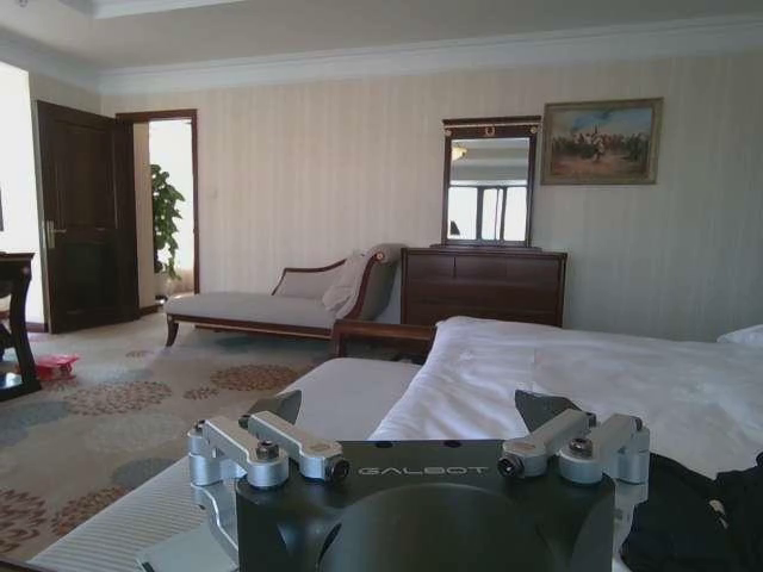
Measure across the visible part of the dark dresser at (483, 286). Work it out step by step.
Physical span ≈ 112.6 cm
Endpoints: (402, 285), (563, 287)
Span in pixels = √((563 − 402)² + (287 − 285)²) = 161 px
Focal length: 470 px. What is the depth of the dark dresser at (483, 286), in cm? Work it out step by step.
Depth = focal length × physical span ÷ span in pixels = 470 × 112.6 ÷ 161 = 328.7 cm
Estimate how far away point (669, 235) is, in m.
3.407
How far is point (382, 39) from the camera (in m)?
3.651
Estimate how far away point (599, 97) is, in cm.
343.8
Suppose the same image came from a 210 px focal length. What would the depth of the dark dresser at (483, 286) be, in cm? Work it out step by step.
Depth = focal length × physical span ÷ span in pixels = 210 × 112.6 ÷ 161 = 146.9 cm
